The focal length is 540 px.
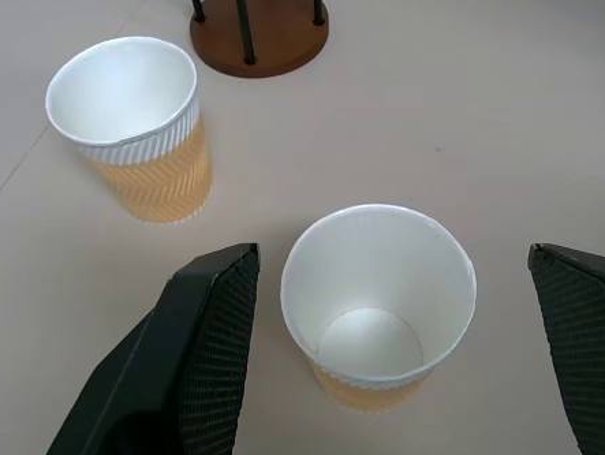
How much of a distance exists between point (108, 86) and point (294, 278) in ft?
0.527

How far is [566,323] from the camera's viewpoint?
8.9 centimetres

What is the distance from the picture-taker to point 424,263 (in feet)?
0.738

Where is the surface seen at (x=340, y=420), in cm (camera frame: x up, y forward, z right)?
(-9.5, 26.6, 1.9)

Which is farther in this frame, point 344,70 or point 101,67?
point 344,70

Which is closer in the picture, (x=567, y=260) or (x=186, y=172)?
(x=567, y=260)

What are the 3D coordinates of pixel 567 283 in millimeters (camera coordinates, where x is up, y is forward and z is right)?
(-10, 88, 45)

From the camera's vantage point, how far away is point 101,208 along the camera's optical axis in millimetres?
342

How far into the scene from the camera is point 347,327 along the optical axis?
266mm

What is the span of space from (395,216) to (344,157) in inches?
5.39

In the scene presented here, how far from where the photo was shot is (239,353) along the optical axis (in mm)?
90

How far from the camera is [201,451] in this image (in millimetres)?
71

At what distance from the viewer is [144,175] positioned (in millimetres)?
271

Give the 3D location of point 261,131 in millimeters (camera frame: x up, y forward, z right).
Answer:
(64, 364, -27)

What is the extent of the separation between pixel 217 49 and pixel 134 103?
0.359 feet

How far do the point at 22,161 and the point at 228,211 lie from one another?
149 mm

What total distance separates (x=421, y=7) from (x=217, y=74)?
166 millimetres

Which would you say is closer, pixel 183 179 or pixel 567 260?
pixel 567 260

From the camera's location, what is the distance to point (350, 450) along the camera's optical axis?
10.14 inches

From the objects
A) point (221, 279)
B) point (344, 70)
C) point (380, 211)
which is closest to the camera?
point (221, 279)

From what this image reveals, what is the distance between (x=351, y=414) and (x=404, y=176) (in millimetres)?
147

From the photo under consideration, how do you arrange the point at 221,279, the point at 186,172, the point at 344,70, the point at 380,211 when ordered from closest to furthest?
the point at 221,279 < the point at 380,211 < the point at 186,172 < the point at 344,70

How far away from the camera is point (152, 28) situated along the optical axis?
1.376 ft
